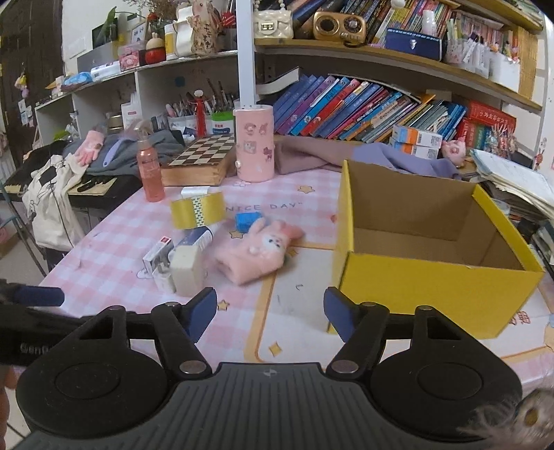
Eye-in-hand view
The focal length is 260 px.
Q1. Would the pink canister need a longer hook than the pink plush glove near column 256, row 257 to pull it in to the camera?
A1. yes

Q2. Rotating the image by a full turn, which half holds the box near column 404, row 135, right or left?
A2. right

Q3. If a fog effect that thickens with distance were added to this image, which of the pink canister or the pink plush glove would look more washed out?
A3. the pink canister

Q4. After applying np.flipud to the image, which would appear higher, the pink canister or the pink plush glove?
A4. the pink plush glove

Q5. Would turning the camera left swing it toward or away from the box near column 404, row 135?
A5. away from

